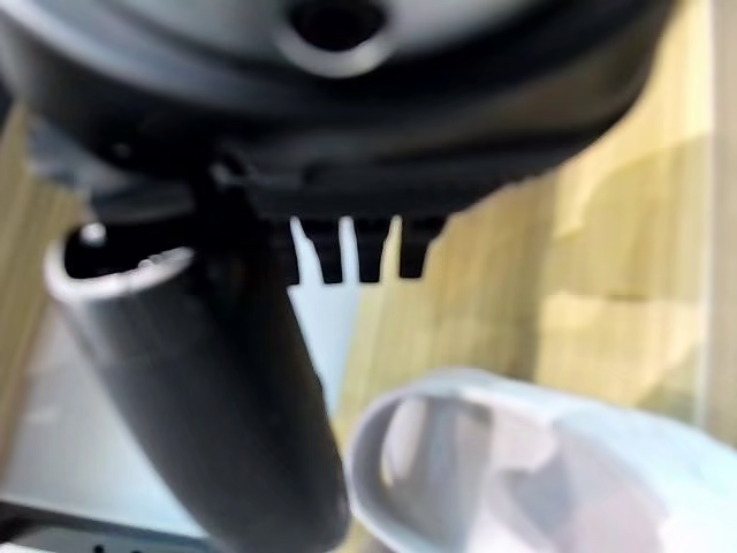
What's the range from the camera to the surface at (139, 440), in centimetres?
7.3 cm.

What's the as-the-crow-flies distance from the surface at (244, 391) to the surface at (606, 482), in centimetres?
About 12.1 cm, straight-line.

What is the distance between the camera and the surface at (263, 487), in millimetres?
Its depth is about 82 mm.

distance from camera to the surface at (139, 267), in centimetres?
Maybe 6.7 cm.

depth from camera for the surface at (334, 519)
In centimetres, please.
The camera is 10.0 cm from the surface at (334, 519).

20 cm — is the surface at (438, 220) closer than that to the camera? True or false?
True.

